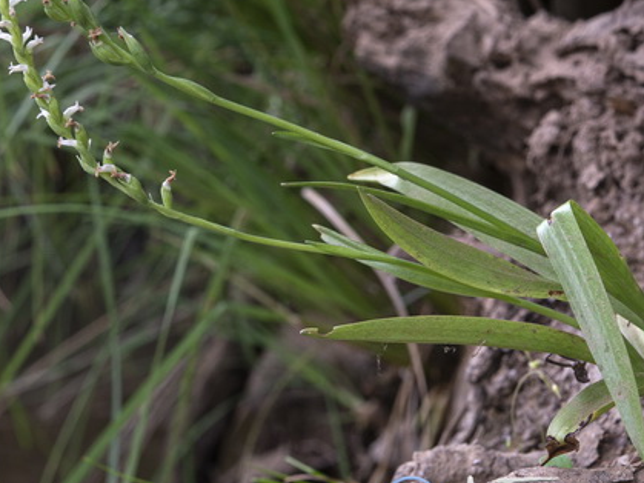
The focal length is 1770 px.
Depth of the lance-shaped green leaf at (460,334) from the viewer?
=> About 21.5 in.
